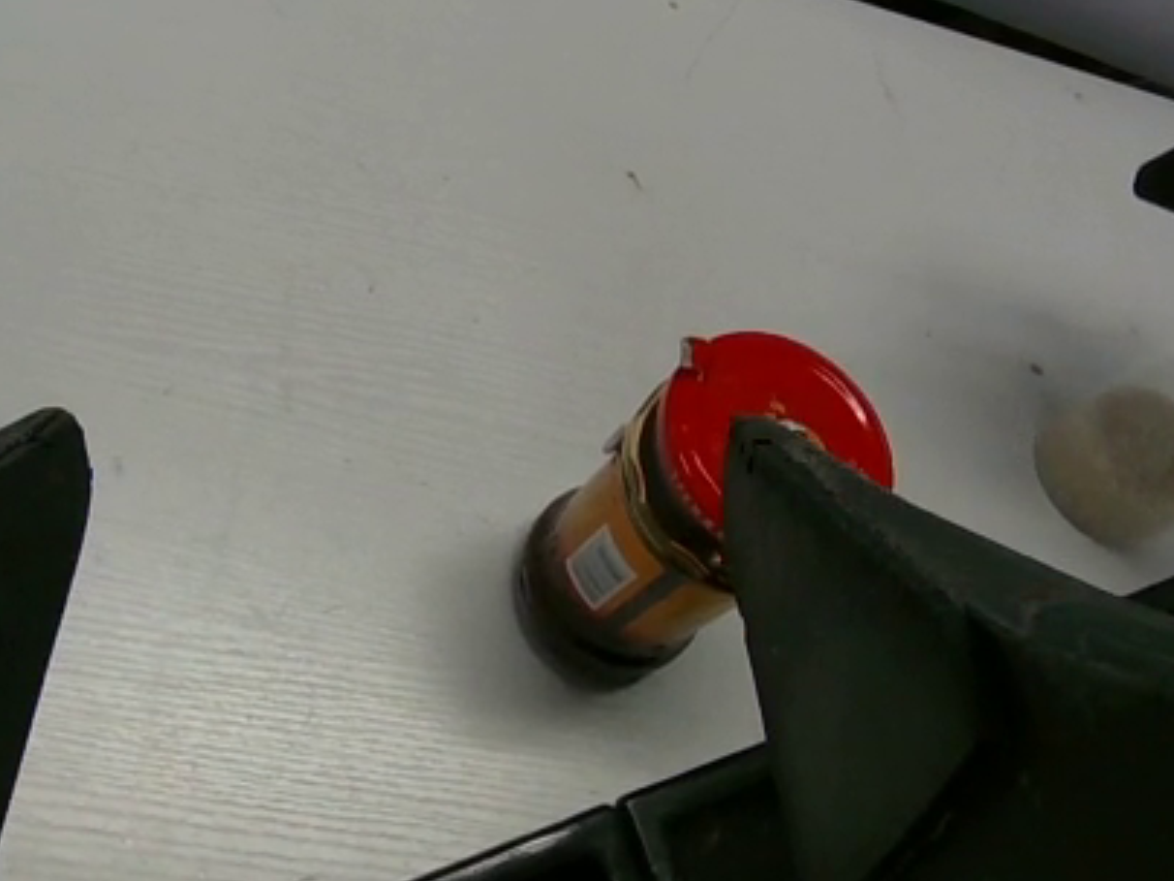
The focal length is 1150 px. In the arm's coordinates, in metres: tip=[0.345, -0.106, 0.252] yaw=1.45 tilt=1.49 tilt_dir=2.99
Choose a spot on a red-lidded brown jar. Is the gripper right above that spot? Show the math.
Red-lidded brown jar: at (620, 577)
Spot straight below the gripper: (189, 797)
Gap right in the image ~ 0.110 m
Gap up in the image ~ 0.053 m
Image right, in the arm's axes = (cos(yaw), sin(yaw)) = (cos(1.45), sin(1.45)) = (0.121, 0.993)
Image up, in the arm's axes = (-sin(yaw), cos(yaw)) = (-0.993, 0.121)
Move = gap right * image right + gap up * image up = 0.110 * (0.121, 0.993) + 0.053 * (-0.993, 0.121) = (-0.039, 0.116) m
Target = tip + move = (0.345, -0.106) + (-0.039, 0.116) = (0.306, 0.010) m
Length of the move = sqrt((-0.039)**2 + 0.116**2) = 0.122 m
Lined up (within 0.02 m)? 0.122 >= 0.02, so no
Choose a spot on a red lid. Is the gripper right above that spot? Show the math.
Red lid: at (736, 373)
Spot straight below the gripper: (189, 797)
Gap right in the image ~ 0.118 m
Gap up in the image ~ 0.086 m
Image right, in the arm's axes = (cos(yaw), sin(yaw)) = (cos(1.45), sin(1.45)) = (0.121, 0.993)
Image up, in the arm's axes = (-sin(yaw), cos(yaw)) = (-0.993, 0.121)
Move = gap right * image right + gap up * image up = 0.118 * (0.121, 0.993) + 0.086 * (-0.993, 0.121) = (-0.071, 0.128) m
Target = tip + move = (0.345, -0.106) + (-0.071, 0.128) = (0.274, 0.022) m
Length of the move = sqrt((-0.071)**2 + 0.128**2) = 0.146 m
Lined up (within 0.02 m)? 0.146 >= 0.02, so no
